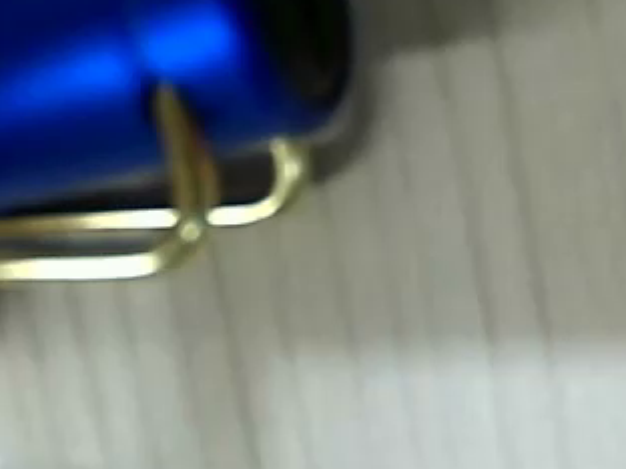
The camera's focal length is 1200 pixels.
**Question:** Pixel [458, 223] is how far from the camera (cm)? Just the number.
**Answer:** 5.2

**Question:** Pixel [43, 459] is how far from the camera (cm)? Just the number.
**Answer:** 6.2

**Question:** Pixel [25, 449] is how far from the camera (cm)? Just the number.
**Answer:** 6.2

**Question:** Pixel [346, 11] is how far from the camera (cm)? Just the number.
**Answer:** 4.9

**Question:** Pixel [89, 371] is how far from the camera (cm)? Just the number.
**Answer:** 6.0

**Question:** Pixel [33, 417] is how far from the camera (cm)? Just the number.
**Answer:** 6.2

